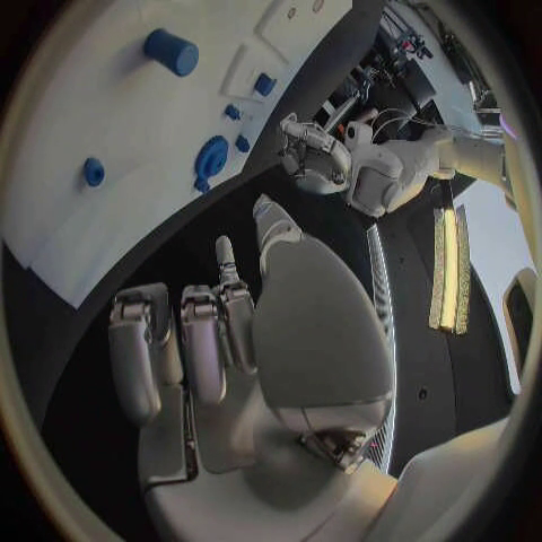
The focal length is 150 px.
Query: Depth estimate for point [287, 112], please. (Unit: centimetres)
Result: 29.7 centimetres.
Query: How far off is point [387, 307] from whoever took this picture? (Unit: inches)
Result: 50.6 inches.
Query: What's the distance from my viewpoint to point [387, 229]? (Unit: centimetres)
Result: 185.4 centimetres.
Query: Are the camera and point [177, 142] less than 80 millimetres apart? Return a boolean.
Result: False
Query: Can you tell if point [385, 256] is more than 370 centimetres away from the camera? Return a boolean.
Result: False
